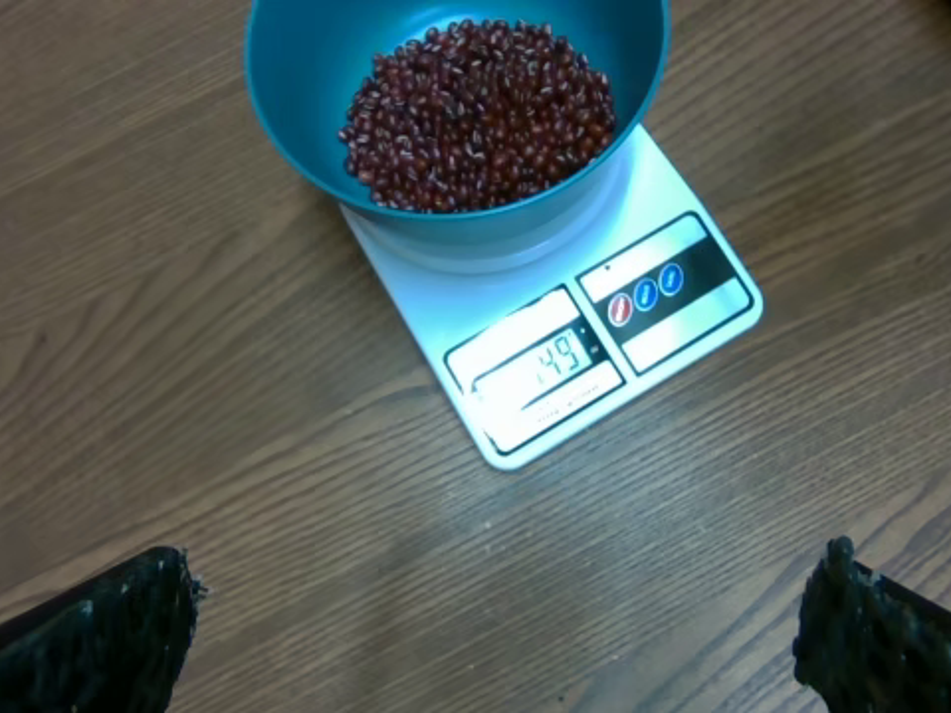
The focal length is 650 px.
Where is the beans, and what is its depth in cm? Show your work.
Pixel: (474, 109)
Edge pixels: (348, 147), (609, 81)
Size in pixels = √((609 − 348)² + (147 − 81)²) = 269 px
True size ≈ 12.7 cm
Depth = focal length × true size / size in pixels = 650 × 12.7 / 269 = 30.7 cm
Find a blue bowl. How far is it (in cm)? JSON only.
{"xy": [300, 119], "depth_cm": 28.2}
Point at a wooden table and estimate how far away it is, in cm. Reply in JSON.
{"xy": [90, 315], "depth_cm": 34.7}
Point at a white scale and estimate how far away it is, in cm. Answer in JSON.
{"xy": [676, 325], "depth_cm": 30.6}
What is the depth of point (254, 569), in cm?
30.6
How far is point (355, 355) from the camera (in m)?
0.33
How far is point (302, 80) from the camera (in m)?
0.29
